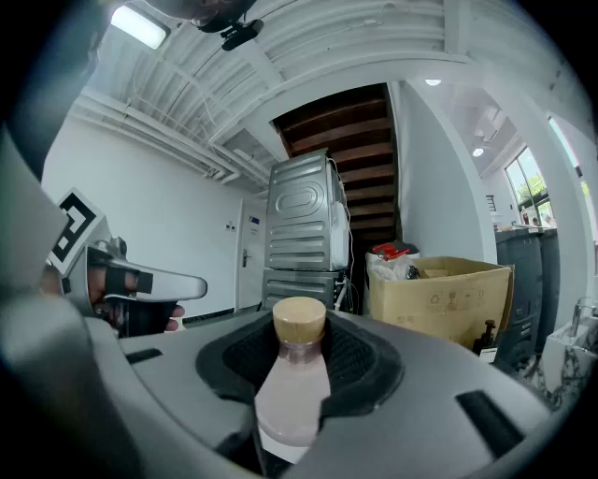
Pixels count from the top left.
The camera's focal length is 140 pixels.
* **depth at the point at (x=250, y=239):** 277 centimetres
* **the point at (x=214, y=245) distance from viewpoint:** 207 centimetres
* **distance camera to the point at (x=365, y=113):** 112 centimetres
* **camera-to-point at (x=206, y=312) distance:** 179 centimetres
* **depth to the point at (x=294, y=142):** 160 centimetres
